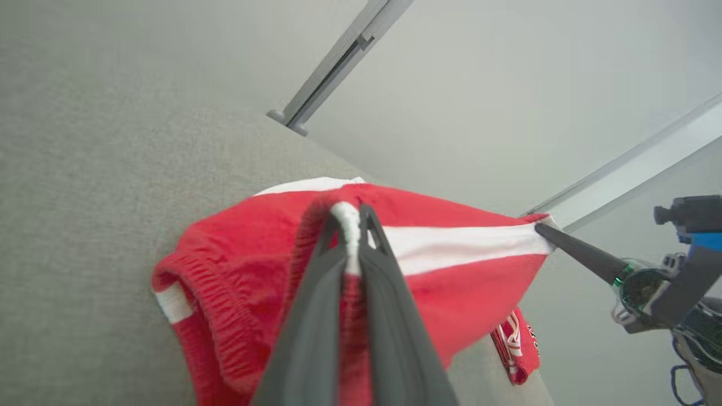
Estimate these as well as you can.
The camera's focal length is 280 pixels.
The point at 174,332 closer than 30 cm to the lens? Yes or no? yes
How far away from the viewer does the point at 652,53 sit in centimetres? about 68.4 cm
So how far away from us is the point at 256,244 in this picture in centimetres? about 18.7 cm
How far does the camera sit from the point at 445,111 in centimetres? about 76.0 cm
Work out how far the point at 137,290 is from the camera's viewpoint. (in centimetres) about 14.7 cm
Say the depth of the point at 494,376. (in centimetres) about 36.3 cm
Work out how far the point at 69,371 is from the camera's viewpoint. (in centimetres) about 11.1 cm
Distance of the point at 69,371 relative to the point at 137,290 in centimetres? about 4.3 cm
